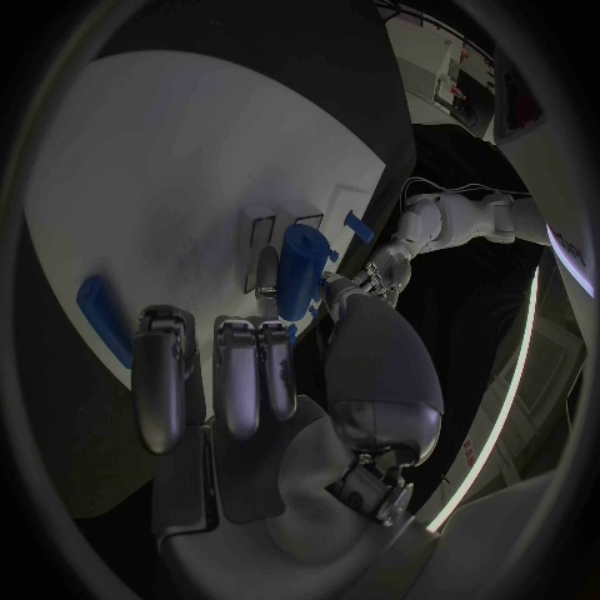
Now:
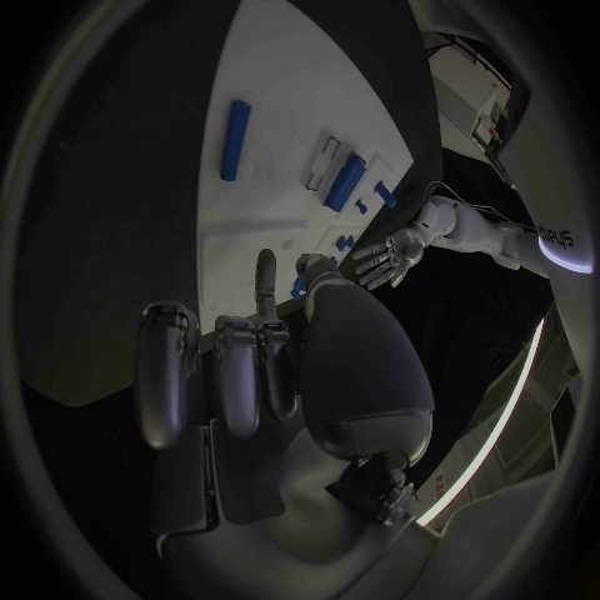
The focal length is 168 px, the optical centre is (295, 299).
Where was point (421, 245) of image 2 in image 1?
[408, 260]
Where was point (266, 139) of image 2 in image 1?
[161, 280]
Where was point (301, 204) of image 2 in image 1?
[250, 298]
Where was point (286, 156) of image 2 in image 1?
[202, 275]
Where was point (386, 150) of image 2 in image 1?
[351, 174]
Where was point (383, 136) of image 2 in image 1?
[342, 161]
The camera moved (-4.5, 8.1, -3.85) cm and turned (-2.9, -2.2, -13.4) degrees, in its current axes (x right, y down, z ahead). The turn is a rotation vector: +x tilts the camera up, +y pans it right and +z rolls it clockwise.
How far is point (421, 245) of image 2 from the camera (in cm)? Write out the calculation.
Same point in image 1: (408, 260)
Lens distortion: too large to triangulate
Depth ≈ 32.9 cm
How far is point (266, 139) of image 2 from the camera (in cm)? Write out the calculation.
Same point in image 1: (161, 280)
Lens distortion: too large to triangulate
Depth ≈ 11.9 cm
